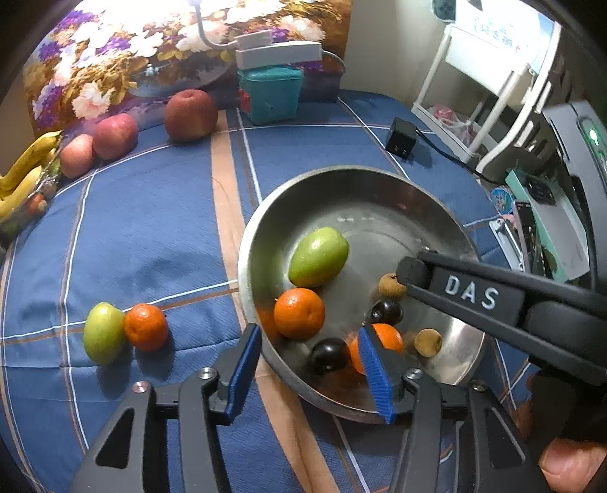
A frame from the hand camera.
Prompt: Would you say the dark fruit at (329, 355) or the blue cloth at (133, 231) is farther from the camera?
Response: The blue cloth.

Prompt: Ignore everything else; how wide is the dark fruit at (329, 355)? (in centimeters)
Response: 2.8 centimeters.

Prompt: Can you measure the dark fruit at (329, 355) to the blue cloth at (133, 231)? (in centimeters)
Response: 21.7 centimeters.

